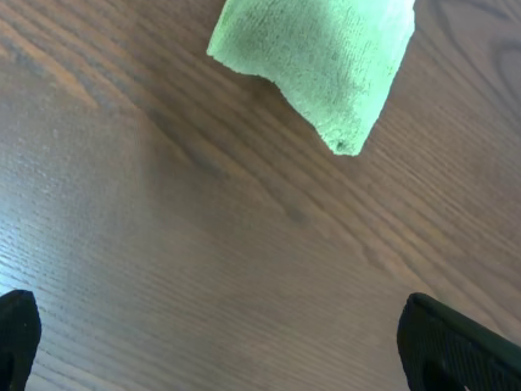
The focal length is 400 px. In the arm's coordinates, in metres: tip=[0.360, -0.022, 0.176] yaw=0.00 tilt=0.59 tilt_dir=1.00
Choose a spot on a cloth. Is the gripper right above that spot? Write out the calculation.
Cloth: at (315, 27)
Spot straight below the gripper: (121, 228)
Offset right in the image ≈ 0.132 m
Offset up in the image ≈ 0.146 m
Image right, in the arm's axes = (cos(yaw), sin(yaw)) = (cos(0.00), sin(0.00)) = (1.000, 0.000)
Image up, in the arm's axes = (-sin(yaw), cos(yaw)) = (0.000, 1.000)
Move = offset right × image right + offset up × image up = 0.132 × (1.000, 0.000) + 0.146 × (0.000, 1.000) = (0.132, 0.146) m
Target = tip + move = (0.360, -0.022) + (0.132, 0.146) = (0.492, 0.124) m
Distance to move = √(0.132² + 0.146²) = 0.197 m
Lined up (within 0.02 m)? 0.197 ≥ 0.02, so no
